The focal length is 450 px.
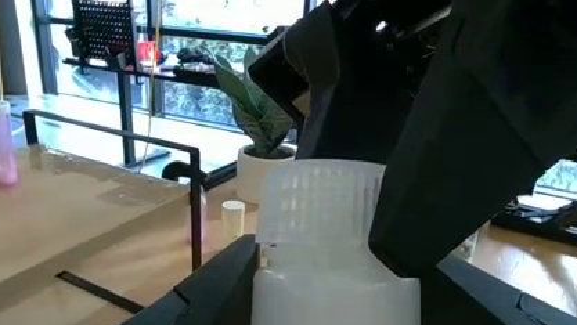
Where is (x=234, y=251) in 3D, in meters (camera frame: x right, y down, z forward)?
(-0.012, 0.020, 0.098)

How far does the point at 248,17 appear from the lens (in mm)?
3704

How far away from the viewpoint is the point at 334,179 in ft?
0.29

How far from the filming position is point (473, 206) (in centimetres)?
8.5

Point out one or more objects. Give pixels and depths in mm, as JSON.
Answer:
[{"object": "white bottle", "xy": [332, 298], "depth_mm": 80}]

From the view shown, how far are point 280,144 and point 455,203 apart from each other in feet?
2.02

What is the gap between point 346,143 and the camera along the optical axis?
0.414 feet

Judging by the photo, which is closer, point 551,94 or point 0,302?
point 551,94

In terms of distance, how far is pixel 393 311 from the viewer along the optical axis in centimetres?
8.1

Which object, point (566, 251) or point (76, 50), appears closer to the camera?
point (566, 251)

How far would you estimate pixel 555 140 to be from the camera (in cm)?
9.1

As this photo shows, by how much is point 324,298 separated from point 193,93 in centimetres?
377.5

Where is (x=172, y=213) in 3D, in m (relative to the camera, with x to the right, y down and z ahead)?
(-0.088, 0.039, 0.337)

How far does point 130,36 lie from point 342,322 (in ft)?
8.39

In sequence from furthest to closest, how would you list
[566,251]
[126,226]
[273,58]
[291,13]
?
1. [291,13]
2. [566,251]
3. [126,226]
4. [273,58]

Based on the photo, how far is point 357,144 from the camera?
0.421ft

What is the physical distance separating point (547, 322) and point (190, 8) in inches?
160.12

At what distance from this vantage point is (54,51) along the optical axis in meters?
4.54
